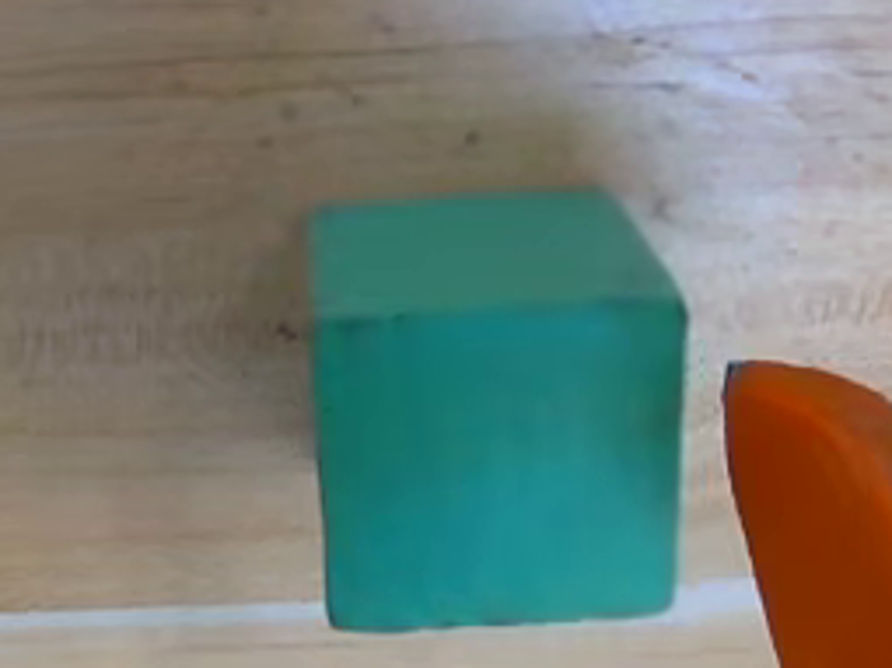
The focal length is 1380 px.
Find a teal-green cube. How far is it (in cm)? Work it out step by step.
Pixel: (498, 330)
Endpoints: (320, 416), (680, 401)
Apparent size = √((680 − 320)² + (416 − 401)²) = 360 px
Physical size ≈ 3.8 cm
Depth = focal length × physical size / apparent size = 1380 × 3.8 / 360 = 14.6 cm
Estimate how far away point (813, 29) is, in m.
0.17
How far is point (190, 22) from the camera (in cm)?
17.5
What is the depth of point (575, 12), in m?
0.17
